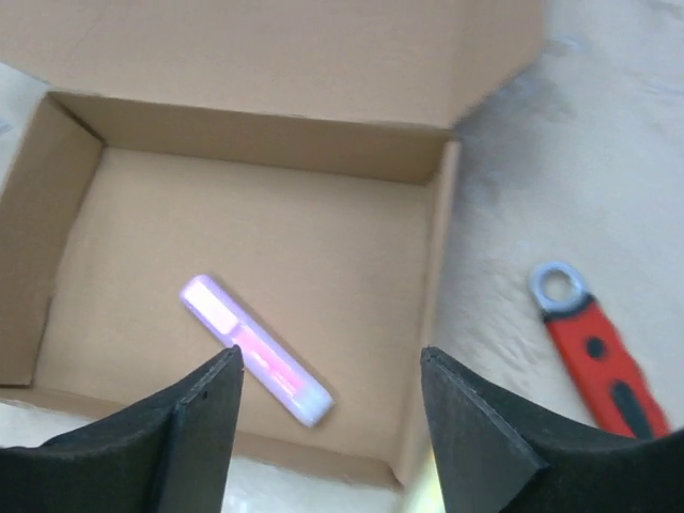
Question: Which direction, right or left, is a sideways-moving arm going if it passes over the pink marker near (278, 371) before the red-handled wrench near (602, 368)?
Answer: right

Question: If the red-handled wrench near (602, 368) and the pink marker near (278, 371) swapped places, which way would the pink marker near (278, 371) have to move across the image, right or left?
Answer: right

